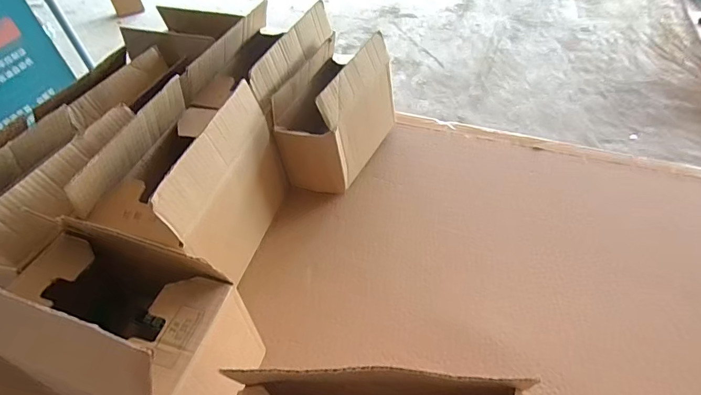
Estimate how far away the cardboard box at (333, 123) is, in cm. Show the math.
Opposite edges: (378, 31), (291, 184)
Real size ≈ 29.1 cm
Apparent size = √((378 − 291)² + (184 − 31)²) = 176 px
Focal length ≈ 410 px
Distance = focal length × real size ÷ apparent size = 410 × 29.1 ÷ 176 = 67.8 cm
